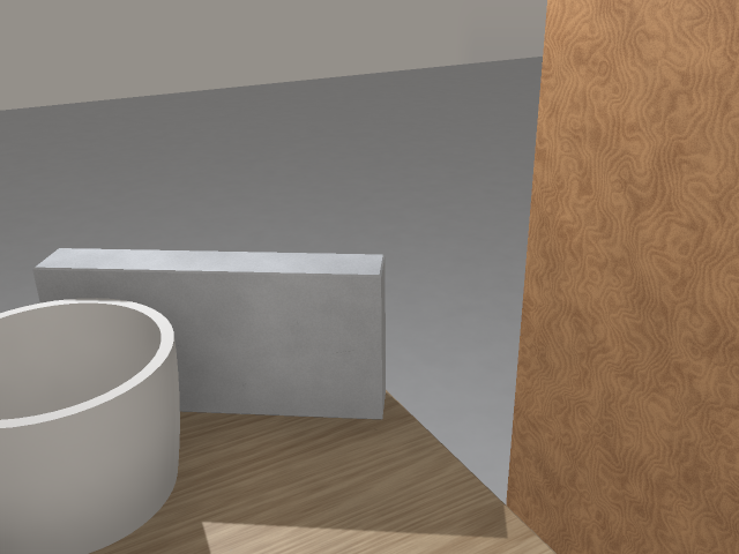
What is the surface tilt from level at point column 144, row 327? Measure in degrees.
89°

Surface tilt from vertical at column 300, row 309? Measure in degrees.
0°

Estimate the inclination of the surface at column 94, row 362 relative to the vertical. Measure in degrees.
5°

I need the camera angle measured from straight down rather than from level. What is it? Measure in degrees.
66°

